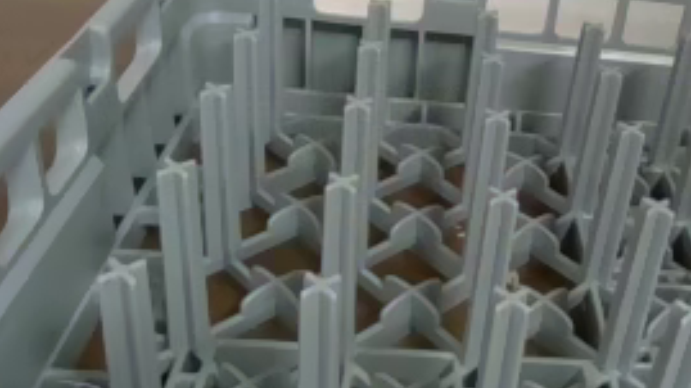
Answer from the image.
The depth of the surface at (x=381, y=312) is 35 cm.
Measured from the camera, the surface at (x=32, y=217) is 31 cm away.
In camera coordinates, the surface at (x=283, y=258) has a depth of 38 cm.
